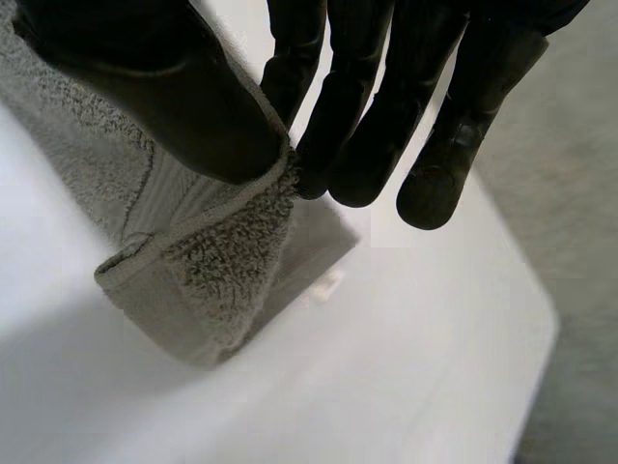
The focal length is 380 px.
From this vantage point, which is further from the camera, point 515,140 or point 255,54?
point 515,140

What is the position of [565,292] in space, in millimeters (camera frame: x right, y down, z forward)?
(456, 112, 662)

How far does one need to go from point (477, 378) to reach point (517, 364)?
0.110 metres

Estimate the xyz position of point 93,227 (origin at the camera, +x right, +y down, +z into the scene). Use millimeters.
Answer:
(-148, -1, 263)

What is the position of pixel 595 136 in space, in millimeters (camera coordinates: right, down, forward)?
(436, -139, 567)

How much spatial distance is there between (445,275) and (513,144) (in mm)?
305

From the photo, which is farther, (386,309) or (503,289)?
(503,289)

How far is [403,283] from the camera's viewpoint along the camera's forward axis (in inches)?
17.14

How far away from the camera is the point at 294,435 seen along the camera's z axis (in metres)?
0.300

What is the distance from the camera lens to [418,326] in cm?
42.6

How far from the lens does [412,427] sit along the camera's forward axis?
0.375 meters

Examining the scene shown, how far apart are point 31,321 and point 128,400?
77mm

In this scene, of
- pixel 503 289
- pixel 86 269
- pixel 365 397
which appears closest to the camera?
pixel 86 269

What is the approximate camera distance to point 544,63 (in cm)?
57.9

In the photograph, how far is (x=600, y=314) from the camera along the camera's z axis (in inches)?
25.08

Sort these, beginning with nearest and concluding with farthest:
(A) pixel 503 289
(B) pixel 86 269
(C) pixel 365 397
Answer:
(B) pixel 86 269
(C) pixel 365 397
(A) pixel 503 289

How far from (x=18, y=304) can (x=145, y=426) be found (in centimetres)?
10.8

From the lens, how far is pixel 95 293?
0.819 ft

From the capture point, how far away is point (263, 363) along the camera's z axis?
302mm

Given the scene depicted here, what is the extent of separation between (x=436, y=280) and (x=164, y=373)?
0.342m

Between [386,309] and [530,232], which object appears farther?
[530,232]

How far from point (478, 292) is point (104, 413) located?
474 mm

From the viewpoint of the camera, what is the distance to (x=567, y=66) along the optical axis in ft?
1.848
